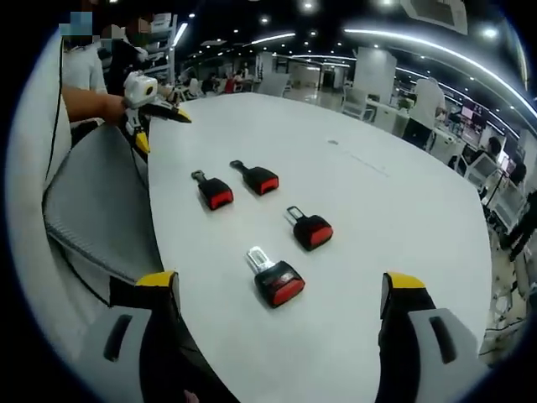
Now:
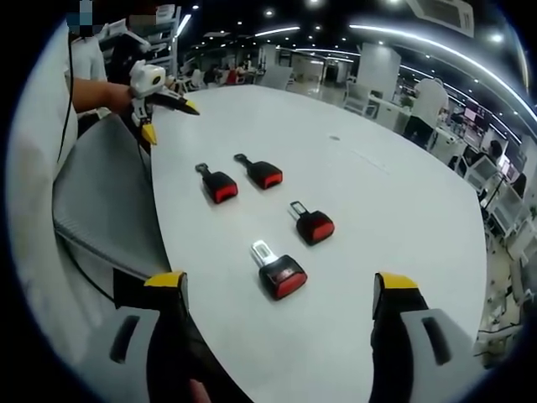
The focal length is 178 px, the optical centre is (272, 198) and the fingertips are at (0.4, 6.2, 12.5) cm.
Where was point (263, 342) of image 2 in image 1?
[261, 351]
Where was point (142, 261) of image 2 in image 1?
[137, 267]
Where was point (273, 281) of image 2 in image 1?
[269, 288]
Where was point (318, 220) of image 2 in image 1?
[316, 224]
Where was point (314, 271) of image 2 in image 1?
[312, 277]
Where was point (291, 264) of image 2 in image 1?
[288, 271]
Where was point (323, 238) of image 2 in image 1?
[321, 243]
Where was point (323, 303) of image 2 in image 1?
[322, 309]
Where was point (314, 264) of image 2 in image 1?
[312, 270]
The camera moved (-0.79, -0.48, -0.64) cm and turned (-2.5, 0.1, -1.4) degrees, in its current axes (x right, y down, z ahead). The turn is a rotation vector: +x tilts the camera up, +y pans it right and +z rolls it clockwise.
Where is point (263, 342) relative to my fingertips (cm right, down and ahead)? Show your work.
In image 1: (261, 351)
Lens distortion: too large to triangulate
Estimated depth: about 16.1 cm
Right of the camera: about -1.0 cm
Down from the camera: about 17.3 cm
Offset = (right, down, depth) - fingertips = (-1.0, 17.3, 16.1) - (0.4, 6.2, 12.5) = (-1.4, 11.1, 3.6) cm
Between the fingers? no
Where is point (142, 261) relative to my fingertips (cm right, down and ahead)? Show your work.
In image 1: (137, 267)
Lens distortion: too large to triangulate
Estimated depth: about 19.9 cm
Right of the camera: about -19.4 cm
Down from the camera: about 9.3 cm
Offset = (right, down, depth) - fingertips = (-19.4, 9.3, 19.9) - (0.4, 6.2, 12.5) = (-19.8, 3.1, 7.4) cm
Between the fingers? no
